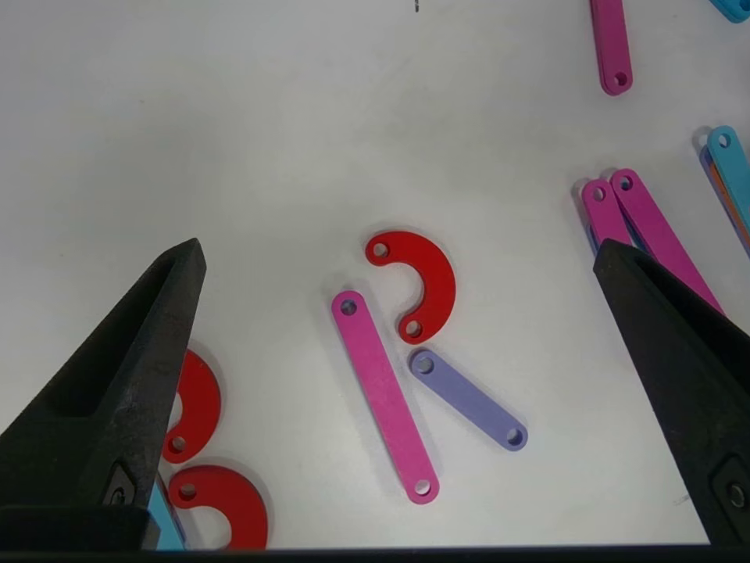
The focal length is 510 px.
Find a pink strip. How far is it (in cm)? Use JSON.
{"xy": [360, 338], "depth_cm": 29.0}
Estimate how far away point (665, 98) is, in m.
0.334
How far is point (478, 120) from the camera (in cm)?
31.7
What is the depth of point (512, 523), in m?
0.309
